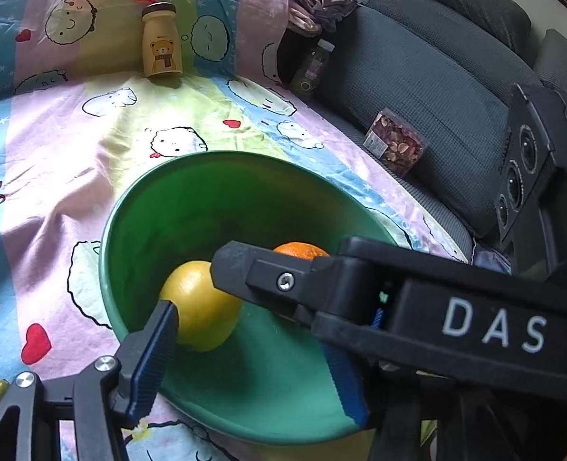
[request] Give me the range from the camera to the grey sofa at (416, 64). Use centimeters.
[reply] 59.6
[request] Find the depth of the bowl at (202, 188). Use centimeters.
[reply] 21.8
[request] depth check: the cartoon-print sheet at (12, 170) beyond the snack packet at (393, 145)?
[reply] no
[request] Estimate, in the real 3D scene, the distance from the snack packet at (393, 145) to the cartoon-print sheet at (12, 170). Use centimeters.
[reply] 63.6
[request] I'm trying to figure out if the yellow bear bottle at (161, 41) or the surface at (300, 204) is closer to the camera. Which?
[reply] surface at (300, 204)
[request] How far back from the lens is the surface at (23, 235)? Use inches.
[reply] 5.9
